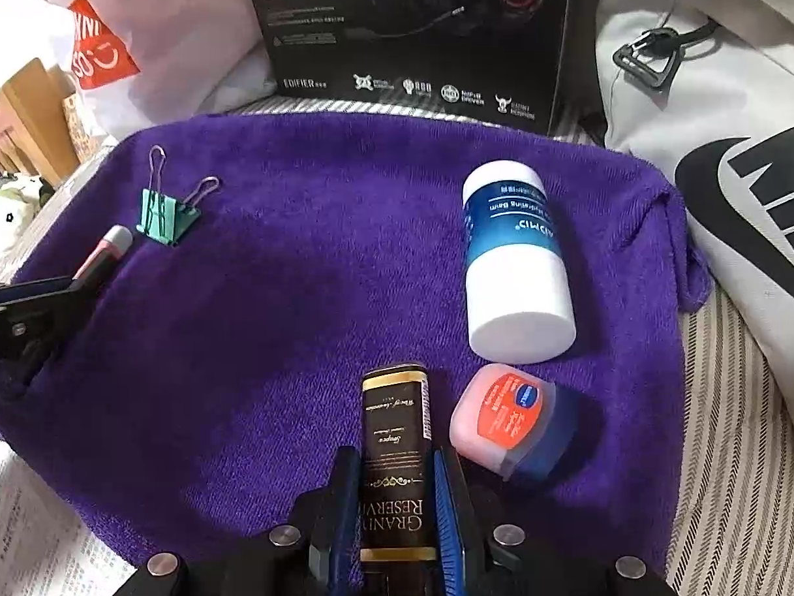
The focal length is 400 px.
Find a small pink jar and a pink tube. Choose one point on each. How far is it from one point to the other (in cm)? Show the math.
Small pink jar: at (508, 418), depth ≈ 11.2 cm
Pink tube: at (104, 254), depth ≈ 18.2 cm
Gap in the image plane ≈ 21.6 cm
Depth gap = 18.2 − 11.2 = 7.0 cm
Straight-line distance = √(gap in the image plane² + depth gap²) = √(21.6² + 7.0²) = 22.7 cm
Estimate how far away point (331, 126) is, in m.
0.179
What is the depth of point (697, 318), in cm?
14.8
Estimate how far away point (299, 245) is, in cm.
17.8
